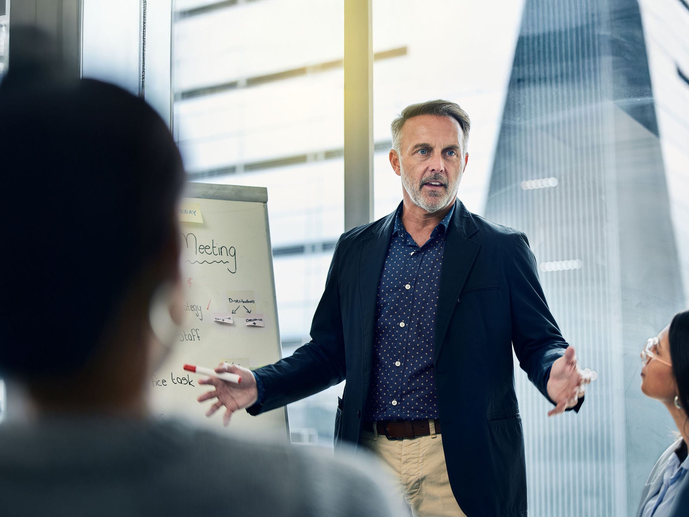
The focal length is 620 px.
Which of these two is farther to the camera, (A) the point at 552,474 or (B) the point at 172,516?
(A) the point at 552,474

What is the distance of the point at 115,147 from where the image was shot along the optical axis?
0.44 metres

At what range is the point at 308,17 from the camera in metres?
3.30

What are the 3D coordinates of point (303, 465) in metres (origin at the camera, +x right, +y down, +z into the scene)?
(-0.03, 0.14, 0.43)

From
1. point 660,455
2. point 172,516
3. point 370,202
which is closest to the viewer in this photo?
point 172,516

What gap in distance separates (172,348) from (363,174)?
103 inches

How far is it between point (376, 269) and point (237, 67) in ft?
6.03

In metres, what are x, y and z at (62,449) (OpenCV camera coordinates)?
(-0.18, 0.12, 0.40)

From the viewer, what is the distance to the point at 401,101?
10.0 feet

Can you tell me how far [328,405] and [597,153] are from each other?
171 centimetres

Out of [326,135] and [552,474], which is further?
[326,135]

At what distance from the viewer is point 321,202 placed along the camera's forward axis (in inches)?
125

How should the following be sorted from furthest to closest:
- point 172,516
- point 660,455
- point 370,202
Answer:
point 370,202 > point 660,455 > point 172,516

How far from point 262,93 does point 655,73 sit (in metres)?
1.92

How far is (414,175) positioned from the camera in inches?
89.0

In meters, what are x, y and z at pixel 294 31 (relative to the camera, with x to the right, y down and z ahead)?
(-0.27, -1.22, 3.33)

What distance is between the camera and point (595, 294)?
2.55 metres

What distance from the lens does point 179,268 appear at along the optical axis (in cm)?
46

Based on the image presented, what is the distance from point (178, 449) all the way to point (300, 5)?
3271mm

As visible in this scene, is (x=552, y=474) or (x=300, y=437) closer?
(x=552, y=474)

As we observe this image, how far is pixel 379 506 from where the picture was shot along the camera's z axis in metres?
0.43

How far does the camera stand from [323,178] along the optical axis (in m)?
3.18

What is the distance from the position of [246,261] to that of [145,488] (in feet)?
7.64
